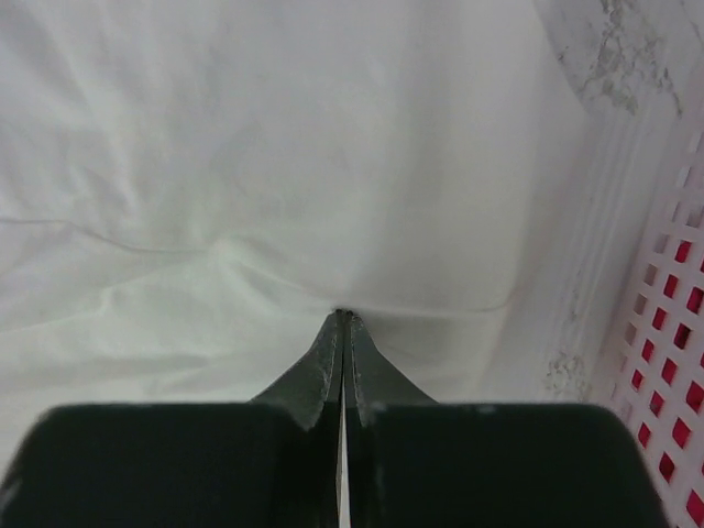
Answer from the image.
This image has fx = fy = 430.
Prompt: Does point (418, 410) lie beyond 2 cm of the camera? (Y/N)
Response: Y

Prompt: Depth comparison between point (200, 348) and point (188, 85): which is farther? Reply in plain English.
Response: My answer is point (200, 348).

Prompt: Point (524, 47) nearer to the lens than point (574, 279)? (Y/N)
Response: Y

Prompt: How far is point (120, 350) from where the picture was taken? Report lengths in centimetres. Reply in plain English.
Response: It's roughly 16.6 cm from the lens.

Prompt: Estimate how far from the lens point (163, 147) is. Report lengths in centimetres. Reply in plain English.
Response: Somewhere near 14.7 cm.

